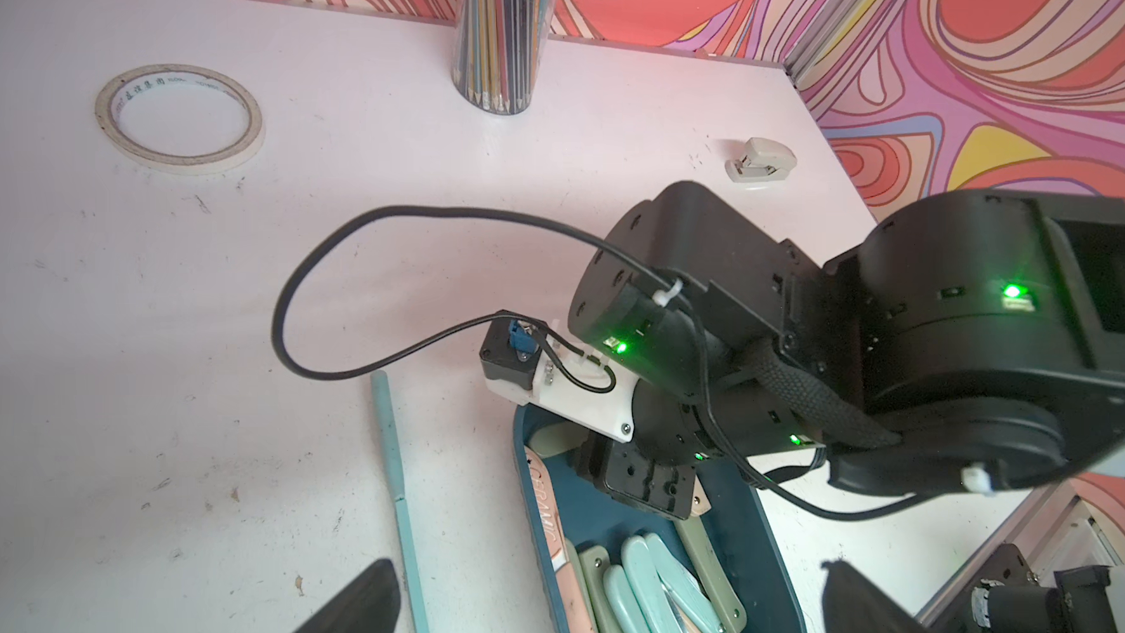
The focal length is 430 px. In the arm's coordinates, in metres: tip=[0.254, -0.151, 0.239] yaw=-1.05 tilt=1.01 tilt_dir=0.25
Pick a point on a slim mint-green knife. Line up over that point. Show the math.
Slim mint-green knife: pixel (400, 509)
Spot straight below the gripper: (471, 583)
Offset right in the picture ≈ -0.051 m
Offset up in the picture ≈ 0.040 m
Picture right, in the arm's axes = (cos(yaw), sin(yaw)) = (cos(-1.05), sin(-1.05)) = (0.498, -0.867)
Picture up, in the arm's axes = (-sin(yaw), cos(yaw)) = (0.867, 0.498)
Move = offset right × picture right + offset up × picture up = -0.051 × (0.498, -0.867) + 0.040 × (0.867, 0.498) = (0.009, 0.064) m
Target = tip + move = (0.254, -0.151) + (0.009, 0.064) = (0.263, -0.087) m
Distance to move = √(0.009² + 0.064²) = 0.065 m
Lined up before moving (within 0.02 m)? 0.065 ≥ 0.02, so no
